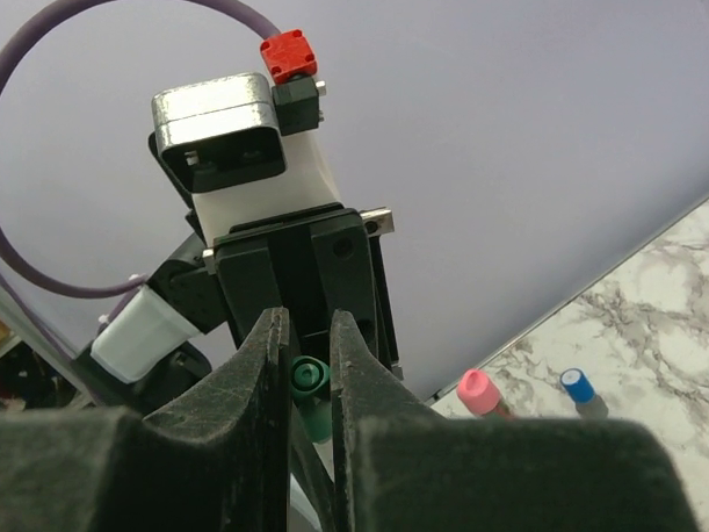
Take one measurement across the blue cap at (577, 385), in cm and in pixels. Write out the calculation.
Physical size ≈ 4.1 cm
Endpoints: (567, 370), (587, 401)
Size in pixels = √((587 − 567)² + (401 − 370)²) = 37 px
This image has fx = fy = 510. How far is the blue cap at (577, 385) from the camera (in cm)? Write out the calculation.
Depth = focal length × physical size ÷ size in pixels = 510 × 4.1 ÷ 37 = 56.5 cm
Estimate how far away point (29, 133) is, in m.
0.63
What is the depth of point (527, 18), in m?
0.70
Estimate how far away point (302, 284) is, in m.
0.20
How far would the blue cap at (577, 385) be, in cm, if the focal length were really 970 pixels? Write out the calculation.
Depth = focal length × physical size ÷ size in pixels = 970 × 4.1 ÷ 37 = 107.5 cm
